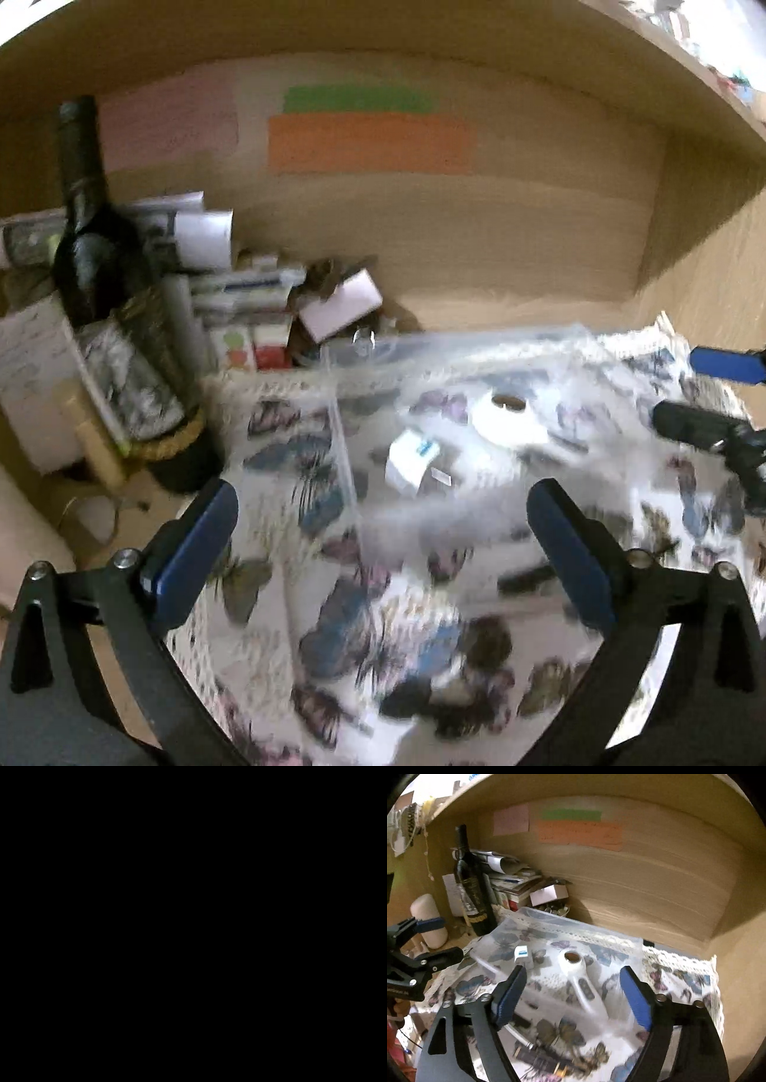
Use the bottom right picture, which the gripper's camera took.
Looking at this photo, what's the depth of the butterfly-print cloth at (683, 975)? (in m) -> ~0.254 m.
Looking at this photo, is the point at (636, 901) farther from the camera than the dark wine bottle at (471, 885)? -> Yes.
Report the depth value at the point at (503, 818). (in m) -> ~0.303 m.
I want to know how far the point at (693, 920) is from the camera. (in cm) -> ~27.6 cm.
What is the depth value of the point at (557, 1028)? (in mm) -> ~187 mm.
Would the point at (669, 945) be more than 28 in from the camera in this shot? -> No.
